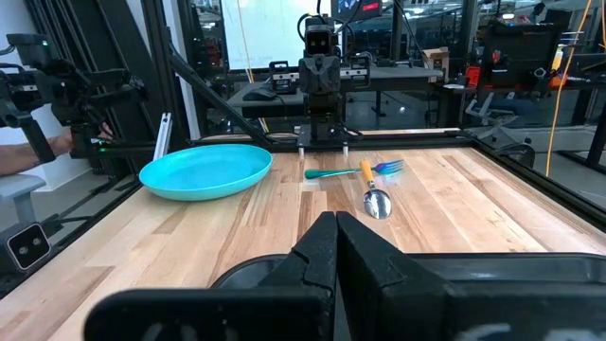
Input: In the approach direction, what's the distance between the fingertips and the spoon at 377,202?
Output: Around 0.342 m.
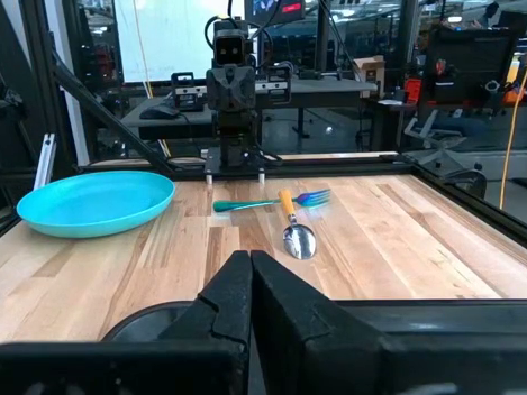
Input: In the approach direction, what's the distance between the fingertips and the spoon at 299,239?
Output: Around 0.341 m.
